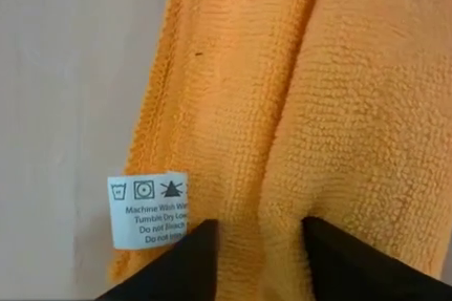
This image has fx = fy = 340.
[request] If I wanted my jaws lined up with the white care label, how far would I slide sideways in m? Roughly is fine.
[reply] left by 0.04 metres
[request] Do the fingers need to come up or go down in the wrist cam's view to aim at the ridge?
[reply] up
